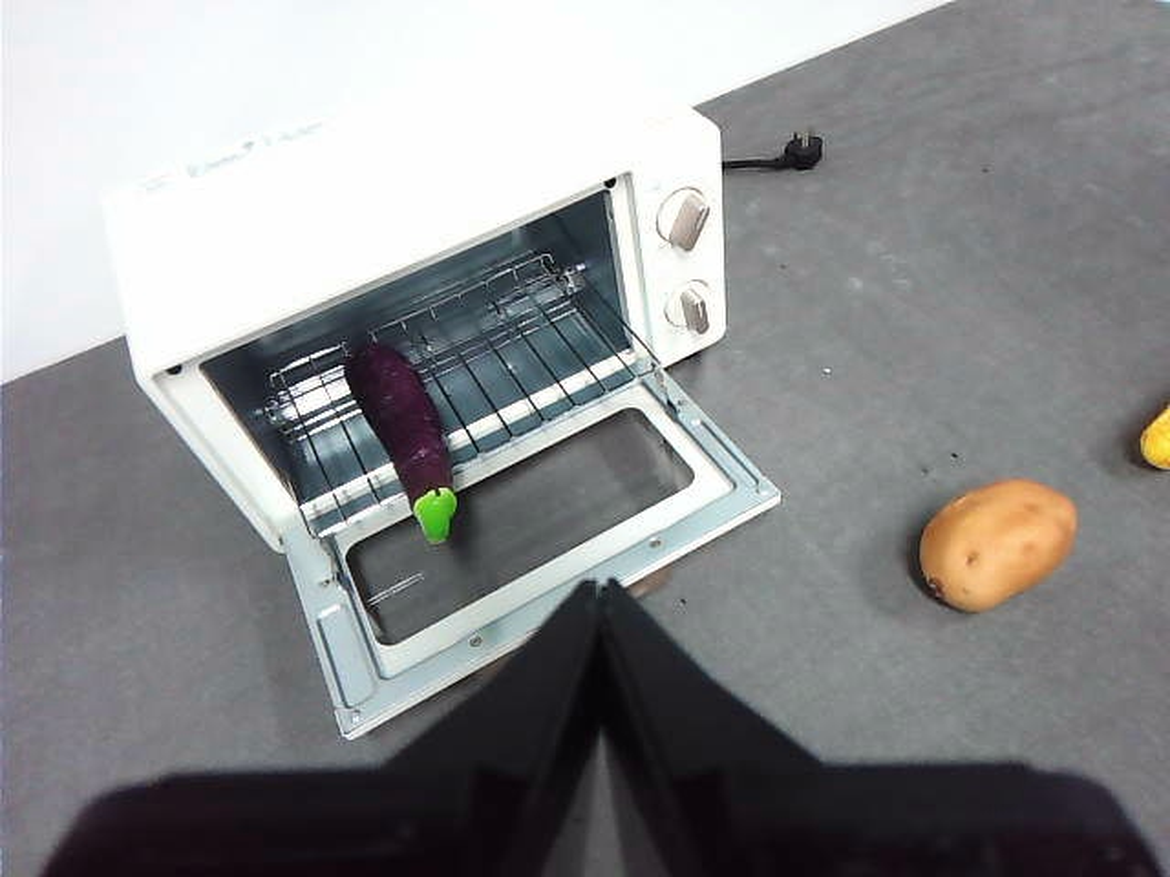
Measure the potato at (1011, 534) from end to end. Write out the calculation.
Real size: about 9.0 cm
Edge pixels: (926, 577), (1072, 504)
Size in pixels = sqrt((1072 - 926)^2 + (577 - 504)^2) = 163 px
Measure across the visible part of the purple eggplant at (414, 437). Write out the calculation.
Real size: about 3.7 cm
Edge pixels: (387, 451), (441, 424)
Size in pixels = sqrt((441 - 387)^2 + (451 - 424)^2) = 60 px
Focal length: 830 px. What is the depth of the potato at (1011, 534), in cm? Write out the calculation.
Depth = focal length * real size / size in pixels = 830 * 9.0 / 163 = 45.8 cm
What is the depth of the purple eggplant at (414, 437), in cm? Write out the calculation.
Depth = focal length * real size / size in pixels = 830 * 3.7 / 60 = 51.2 cm
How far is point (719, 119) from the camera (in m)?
0.890
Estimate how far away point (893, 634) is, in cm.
49.4
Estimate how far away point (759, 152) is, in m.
0.840
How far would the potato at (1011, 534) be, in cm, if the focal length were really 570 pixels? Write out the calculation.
Depth = focal length * real size / size in pixels = 570 * 9.0 / 163 = 31.5 cm
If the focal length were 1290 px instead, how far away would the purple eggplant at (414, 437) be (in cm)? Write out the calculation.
Depth = focal length * real size / size in pixels = 1290 * 3.7 / 60 = 79.5 cm
